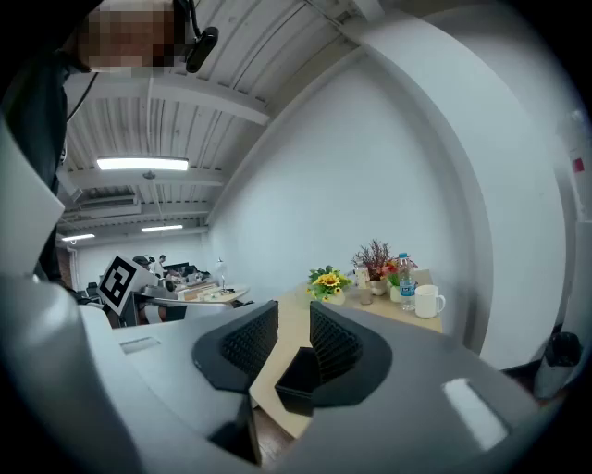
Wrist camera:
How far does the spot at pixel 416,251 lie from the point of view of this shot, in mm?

756 mm.

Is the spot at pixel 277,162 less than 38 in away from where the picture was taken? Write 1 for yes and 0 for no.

0

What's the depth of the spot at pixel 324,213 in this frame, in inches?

48.0 in.

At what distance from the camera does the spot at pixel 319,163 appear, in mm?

1183 mm.

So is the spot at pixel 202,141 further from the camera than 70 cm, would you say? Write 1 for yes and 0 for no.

1

